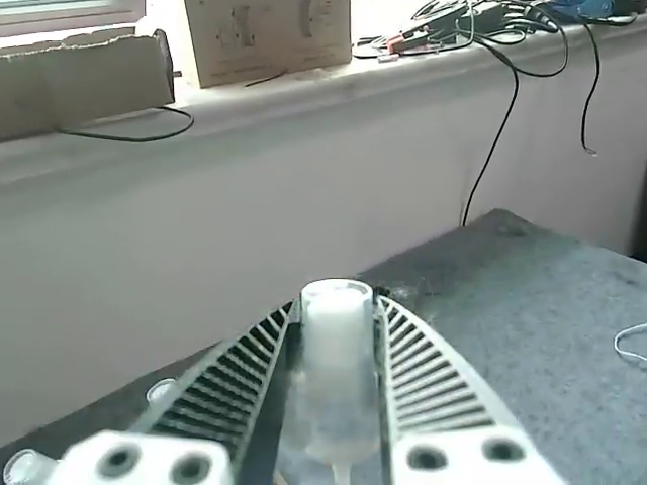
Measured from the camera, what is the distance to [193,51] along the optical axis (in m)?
0.410

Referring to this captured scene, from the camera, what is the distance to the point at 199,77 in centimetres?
42.1

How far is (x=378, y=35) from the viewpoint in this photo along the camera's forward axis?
63.3cm

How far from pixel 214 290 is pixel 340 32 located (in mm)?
300

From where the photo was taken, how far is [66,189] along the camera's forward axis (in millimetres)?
371

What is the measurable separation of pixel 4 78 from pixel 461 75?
1.556 ft

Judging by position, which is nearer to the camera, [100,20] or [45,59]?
[45,59]

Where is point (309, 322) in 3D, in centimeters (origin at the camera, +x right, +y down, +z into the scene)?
(-0.4, 2.2, 12.7)

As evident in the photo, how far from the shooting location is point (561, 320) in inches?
20.34

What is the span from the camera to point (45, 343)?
406mm

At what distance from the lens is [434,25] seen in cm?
53.4

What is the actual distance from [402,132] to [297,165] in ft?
0.484

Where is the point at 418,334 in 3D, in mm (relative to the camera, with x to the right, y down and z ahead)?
(23, 23, 111)

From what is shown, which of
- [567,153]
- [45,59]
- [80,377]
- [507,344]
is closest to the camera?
[45,59]

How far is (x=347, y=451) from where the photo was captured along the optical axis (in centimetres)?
12.5

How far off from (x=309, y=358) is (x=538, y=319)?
0.471 m

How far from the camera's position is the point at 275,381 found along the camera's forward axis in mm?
106

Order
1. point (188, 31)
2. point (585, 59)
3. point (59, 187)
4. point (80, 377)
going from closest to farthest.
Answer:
point (59, 187), point (188, 31), point (80, 377), point (585, 59)

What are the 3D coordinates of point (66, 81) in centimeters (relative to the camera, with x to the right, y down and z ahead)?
(-16.9, -10.6, 30.3)

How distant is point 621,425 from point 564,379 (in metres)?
0.062

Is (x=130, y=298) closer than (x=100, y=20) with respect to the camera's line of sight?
Yes

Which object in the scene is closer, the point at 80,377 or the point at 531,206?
the point at 80,377

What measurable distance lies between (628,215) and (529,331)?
728 mm
